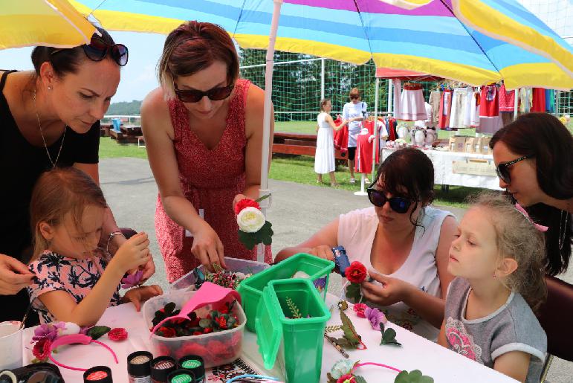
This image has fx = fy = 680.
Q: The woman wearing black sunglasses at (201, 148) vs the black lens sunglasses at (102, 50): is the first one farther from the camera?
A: yep
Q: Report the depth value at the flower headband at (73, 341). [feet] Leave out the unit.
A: 4.7
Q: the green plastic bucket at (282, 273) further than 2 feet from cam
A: yep
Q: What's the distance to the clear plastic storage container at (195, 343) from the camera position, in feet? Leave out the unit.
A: 4.3
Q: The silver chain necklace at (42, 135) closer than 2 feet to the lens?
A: nope
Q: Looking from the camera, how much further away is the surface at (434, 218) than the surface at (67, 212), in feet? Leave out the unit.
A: 0.9
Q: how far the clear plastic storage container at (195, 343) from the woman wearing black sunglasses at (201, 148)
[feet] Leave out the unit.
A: 2.7
